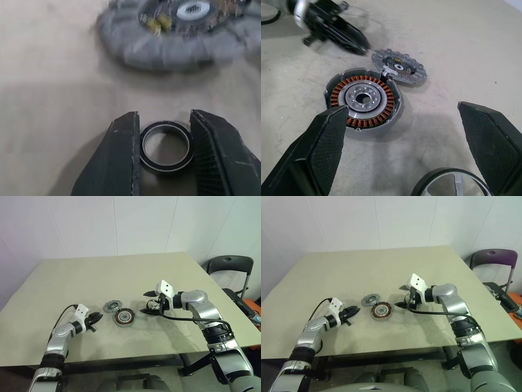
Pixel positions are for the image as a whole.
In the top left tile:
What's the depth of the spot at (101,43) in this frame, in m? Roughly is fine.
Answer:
about 0.14 metres
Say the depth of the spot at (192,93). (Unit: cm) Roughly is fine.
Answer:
about 12 centimetres
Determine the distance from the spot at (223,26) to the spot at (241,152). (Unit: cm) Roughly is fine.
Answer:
about 6 centimetres
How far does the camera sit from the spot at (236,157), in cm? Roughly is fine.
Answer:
about 7 centimetres
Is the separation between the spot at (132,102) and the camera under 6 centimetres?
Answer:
no
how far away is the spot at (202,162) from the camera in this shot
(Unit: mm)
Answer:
about 84 millimetres
